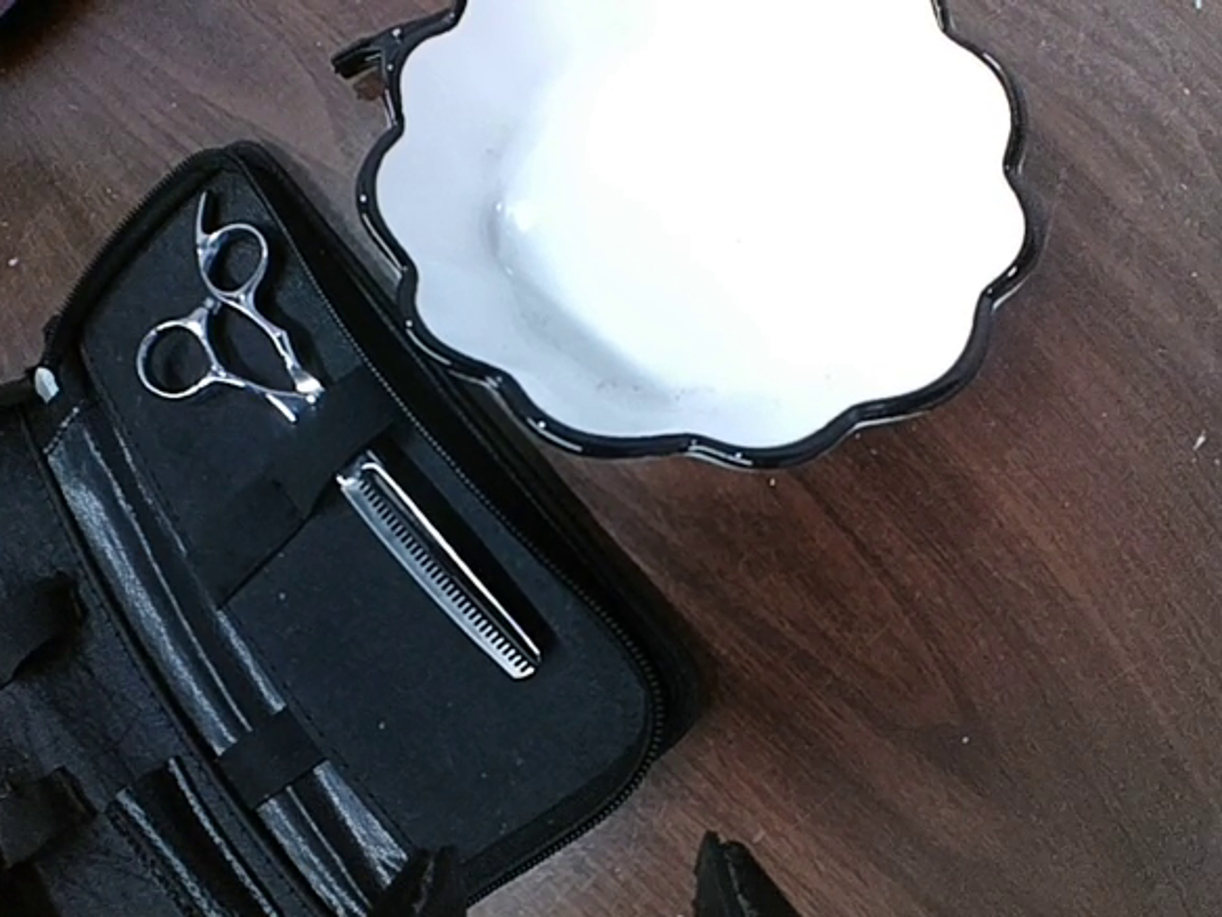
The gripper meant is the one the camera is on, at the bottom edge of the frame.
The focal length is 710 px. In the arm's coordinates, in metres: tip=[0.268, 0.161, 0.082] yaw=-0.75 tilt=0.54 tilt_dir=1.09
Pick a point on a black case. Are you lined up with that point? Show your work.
Black case: pixel (191, 712)
Where the gripper would land: (619, 771)
Offset right in the picture ~ -0.118 m
Offset up in the picture ~ 0.005 m
Picture right, in the arm's axes = (cos(yaw), sin(yaw)) = (cos(-0.75), sin(-0.75)) = (0.732, -0.682)
Picture up, in the arm's axes = (-sin(yaw), cos(yaw)) = (0.682, 0.732)
Move = offset right * picture right + offset up * picture up = -0.118 * (0.732, -0.682) + 0.005 * (0.682, 0.732) = (-0.083, 0.084) m
New position = tip + move = (0.268, 0.161) + (-0.083, 0.084) = (0.185, 0.245) m
Distance to move = sqrt((-0.083)**2 + 0.084**2) = 0.118 m
Lined up (within 0.02 m)? 0.118 >= 0.02, so no
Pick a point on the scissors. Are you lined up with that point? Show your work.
Scissors: pixel (210, 241)
Where the gripper would land: (619, 771)
Offset right in the picture ~ -0.114 m
Offset up in the picture ~ 0.140 m
Picture right, in the arm's axes = (cos(yaw), sin(yaw)) = (cos(-0.75), sin(-0.75)) = (0.732, -0.682)
Picture up, in the arm's axes = (-sin(yaw), cos(yaw)) = (0.682, 0.732)
Move = offset right * picture right + offset up * picture up = -0.114 * (0.732, -0.682) + 0.140 * (0.682, 0.732) = (0.012, 0.180) m
New position = tip + move = (0.268, 0.161) + (0.012, 0.180) = (0.280, 0.341) m
Distance to move = sqrt(0.012**2 + 0.180**2) = 0.180 m
Lined up (within 0.02 m)? 0.180 >= 0.02, so no
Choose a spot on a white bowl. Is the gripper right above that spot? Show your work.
White bowl: pixel (704, 229)
Where the gripper would land: (619, 771)
Offset right in the picture ~ 0.024 m
Offset up in the picture ~ 0.124 m
Picture right, in the arm's axes = (cos(yaw), sin(yaw)) = (cos(-0.75), sin(-0.75)) = (0.732, -0.682)
Picture up, in the arm's axes = (-sin(yaw), cos(yaw)) = (0.682, 0.732)
Move = offset right * picture right + offset up * picture up = 0.024 * (0.732, -0.682) + 0.124 * (0.682, 0.732) = (0.102, 0.074) m
New position = tip + move = (0.268, 0.161) + (0.102, 0.074) = (0.370, 0.235) m
Distance to move = sqrt(0.102**2 + 0.074**2) = 0.126 m
Lined up (within 0.02 m)? 0.126 >= 0.02, so no
